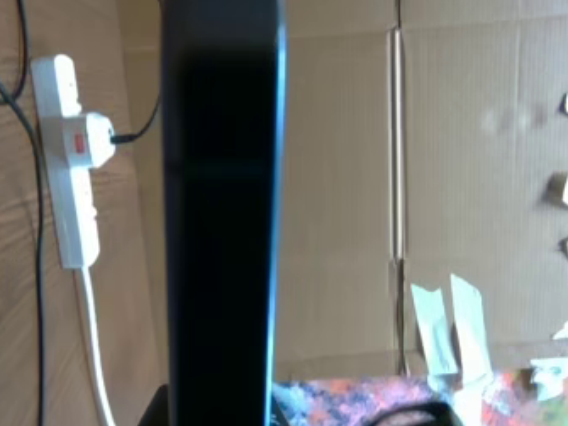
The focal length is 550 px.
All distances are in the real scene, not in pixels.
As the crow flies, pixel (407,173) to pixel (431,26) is 23.8 cm.
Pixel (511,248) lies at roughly 99.9 cm from the camera.
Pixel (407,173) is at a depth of 95.7 cm.
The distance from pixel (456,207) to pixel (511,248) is 12.3 cm.
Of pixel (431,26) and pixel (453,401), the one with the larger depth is pixel (453,401).
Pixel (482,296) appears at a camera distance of 101.4 cm.
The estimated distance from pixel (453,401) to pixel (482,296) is 21.0 cm.
